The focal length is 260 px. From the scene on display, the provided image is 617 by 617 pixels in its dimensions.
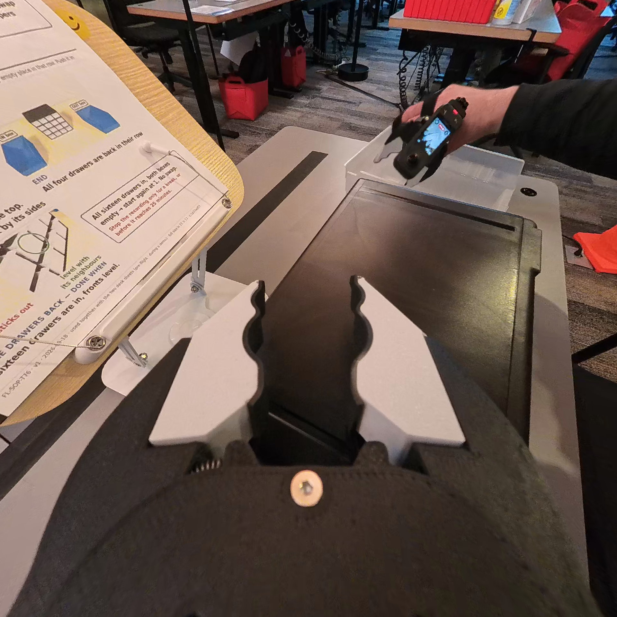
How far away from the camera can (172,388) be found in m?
0.073

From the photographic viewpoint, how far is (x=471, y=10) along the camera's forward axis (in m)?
1.192

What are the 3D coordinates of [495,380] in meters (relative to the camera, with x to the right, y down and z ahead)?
(0.103, 0.039, 0.143)

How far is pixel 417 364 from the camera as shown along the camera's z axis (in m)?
0.081

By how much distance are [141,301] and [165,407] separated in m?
0.186

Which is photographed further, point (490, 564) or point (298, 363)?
point (298, 363)

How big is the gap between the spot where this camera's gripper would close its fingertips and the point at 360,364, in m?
0.080

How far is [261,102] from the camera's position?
96.61 inches

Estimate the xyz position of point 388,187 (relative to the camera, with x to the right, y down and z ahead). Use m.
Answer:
(0.076, -0.116, 0.247)

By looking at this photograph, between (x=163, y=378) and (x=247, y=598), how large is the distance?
5.6 cm

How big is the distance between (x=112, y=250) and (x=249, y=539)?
10.29 inches

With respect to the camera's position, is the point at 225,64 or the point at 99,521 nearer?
the point at 99,521

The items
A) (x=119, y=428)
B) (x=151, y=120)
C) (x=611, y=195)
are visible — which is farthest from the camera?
(x=611, y=195)

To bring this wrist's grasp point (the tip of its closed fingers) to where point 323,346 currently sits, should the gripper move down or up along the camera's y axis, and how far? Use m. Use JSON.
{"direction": "down", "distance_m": 0.038}

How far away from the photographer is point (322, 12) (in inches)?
120.75

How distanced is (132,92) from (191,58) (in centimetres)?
239.8

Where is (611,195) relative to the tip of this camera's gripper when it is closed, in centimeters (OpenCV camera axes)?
(208.7, -76.5, 163.2)

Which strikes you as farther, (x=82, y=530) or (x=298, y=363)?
(x=298, y=363)

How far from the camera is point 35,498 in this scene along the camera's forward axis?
0.935 ft

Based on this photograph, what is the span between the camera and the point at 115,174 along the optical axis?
241 mm

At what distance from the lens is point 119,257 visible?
0.229 m

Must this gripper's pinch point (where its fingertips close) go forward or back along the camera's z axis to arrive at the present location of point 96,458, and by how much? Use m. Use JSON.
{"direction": "back", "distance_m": 0.094}

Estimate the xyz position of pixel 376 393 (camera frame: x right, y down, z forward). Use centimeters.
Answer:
(1.9, 2.4, 7.2)

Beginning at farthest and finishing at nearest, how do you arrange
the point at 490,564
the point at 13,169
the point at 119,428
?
1. the point at 13,169
2. the point at 119,428
3. the point at 490,564

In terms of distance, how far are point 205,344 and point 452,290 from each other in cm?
16.3

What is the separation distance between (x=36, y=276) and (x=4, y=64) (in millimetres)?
171

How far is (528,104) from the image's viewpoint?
1.259 ft
